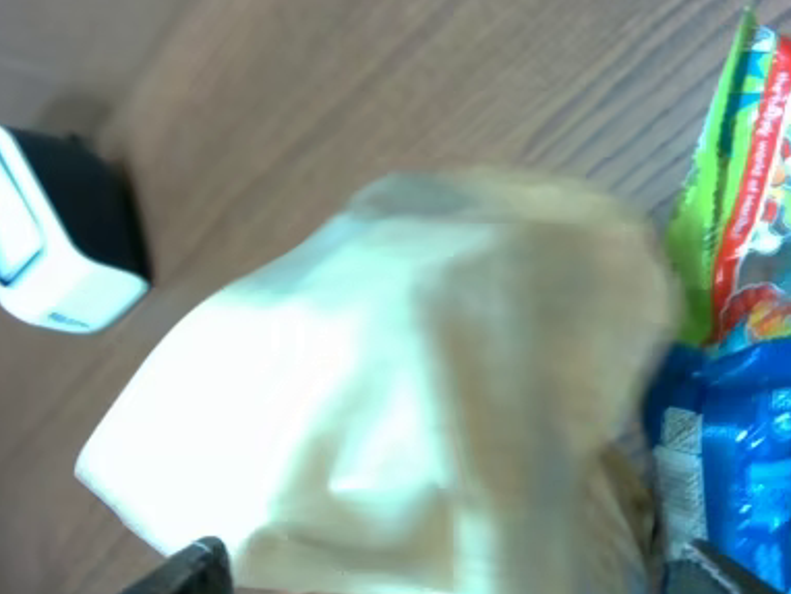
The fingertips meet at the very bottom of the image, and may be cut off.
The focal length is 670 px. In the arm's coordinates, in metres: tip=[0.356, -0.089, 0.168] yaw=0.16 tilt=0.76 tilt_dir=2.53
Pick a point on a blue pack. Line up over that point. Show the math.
Blue pack: at (736, 404)
Spot straight below the gripper: (677, 476)
Offset right in the image: about 0.017 m
Offset up in the image: about 0.020 m
Image right, in the arm's axes = (cos(yaw), sin(yaw)) = (cos(0.16), sin(0.16)) = (0.987, 0.159)
Image up, in the arm's axes = (-sin(yaw), cos(yaw)) = (-0.159, 0.987)
Move = offset right * image right + offset up * image up = 0.017 * (0.987, 0.159) + 0.020 * (-0.159, 0.987) = (0.014, 0.022) m
Target = tip + move = (0.356, -0.089) + (0.014, 0.022) = (0.370, -0.067) m
Distance to move = sqrt(0.014^2 + 0.022^2) = 0.026 m
Lined up before the move (within 0.02 m)? 0.026 >= 0.02, so no
